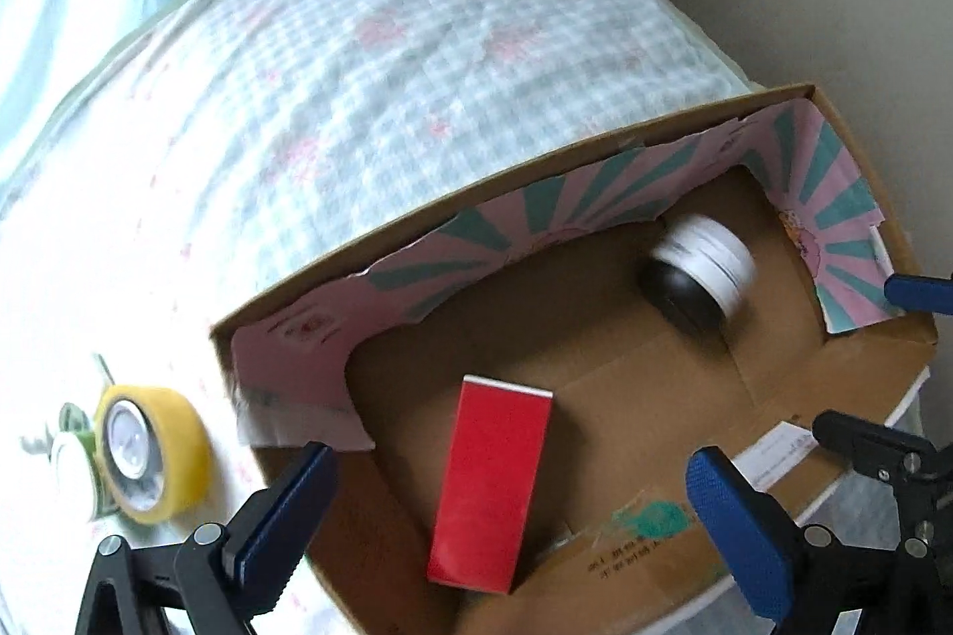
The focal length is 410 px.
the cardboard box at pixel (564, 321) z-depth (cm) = 22.7
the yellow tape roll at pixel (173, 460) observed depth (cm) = 17.7
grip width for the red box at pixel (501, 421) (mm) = 40
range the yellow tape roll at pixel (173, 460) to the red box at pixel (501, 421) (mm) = 204
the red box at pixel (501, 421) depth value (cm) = 18.0
